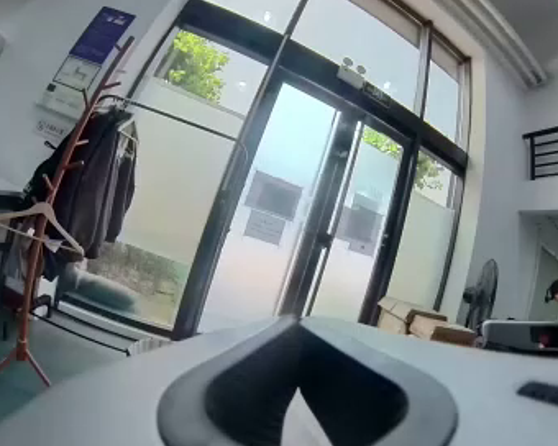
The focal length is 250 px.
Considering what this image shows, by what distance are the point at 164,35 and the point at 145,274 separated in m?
1.883

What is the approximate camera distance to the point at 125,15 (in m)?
1.252

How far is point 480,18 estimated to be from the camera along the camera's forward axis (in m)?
2.148

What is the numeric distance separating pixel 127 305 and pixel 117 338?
25.9 cm

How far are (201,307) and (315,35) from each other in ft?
8.996

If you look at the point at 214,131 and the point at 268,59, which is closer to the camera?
the point at 214,131

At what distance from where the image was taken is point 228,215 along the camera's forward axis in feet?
6.070

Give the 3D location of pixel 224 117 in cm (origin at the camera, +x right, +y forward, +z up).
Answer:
(-45.0, 185.6, 84.1)

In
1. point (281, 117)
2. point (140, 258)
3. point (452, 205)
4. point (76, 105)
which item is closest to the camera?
point (76, 105)

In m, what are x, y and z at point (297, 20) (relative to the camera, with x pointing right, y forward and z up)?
(0.157, 1.898, 1.918)

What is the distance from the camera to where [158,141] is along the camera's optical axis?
1.711 meters

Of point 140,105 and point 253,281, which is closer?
point 140,105

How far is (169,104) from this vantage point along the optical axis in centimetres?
172.9

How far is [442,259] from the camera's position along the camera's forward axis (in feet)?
8.339

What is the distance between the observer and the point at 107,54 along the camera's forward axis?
1251mm

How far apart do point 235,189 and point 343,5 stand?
257.9 centimetres

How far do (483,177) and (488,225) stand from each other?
572 millimetres

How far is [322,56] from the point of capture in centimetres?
195.3

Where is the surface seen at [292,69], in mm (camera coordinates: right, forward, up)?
(110, 1911, 1334)

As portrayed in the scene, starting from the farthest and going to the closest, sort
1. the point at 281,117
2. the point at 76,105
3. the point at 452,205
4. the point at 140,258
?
the point at 452,205
the point at 281,117
the point at 140,258
the point at 76,105

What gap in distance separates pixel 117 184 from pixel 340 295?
194.3cm

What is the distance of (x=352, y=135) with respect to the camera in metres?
2.111
